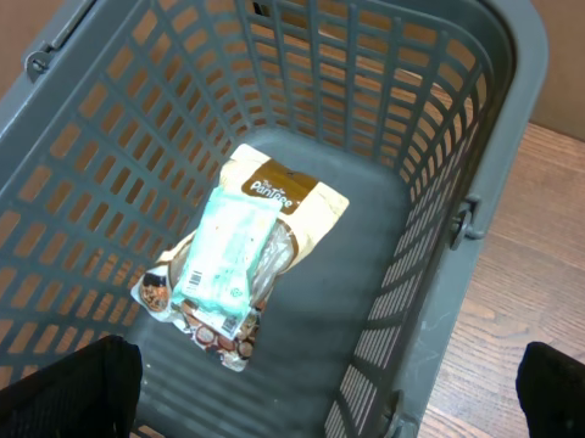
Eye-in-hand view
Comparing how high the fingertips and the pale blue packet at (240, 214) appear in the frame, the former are lower.
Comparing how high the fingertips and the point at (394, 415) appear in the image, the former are higher.
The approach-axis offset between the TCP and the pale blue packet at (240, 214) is 30.9 cm.
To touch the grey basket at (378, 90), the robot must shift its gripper 4.9 cm right, 1.9 cm up and 30.4 cm forward.
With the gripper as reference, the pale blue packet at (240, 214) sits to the left.
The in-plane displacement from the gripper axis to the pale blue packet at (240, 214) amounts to 8.9 cm left and 10.8 cm down.
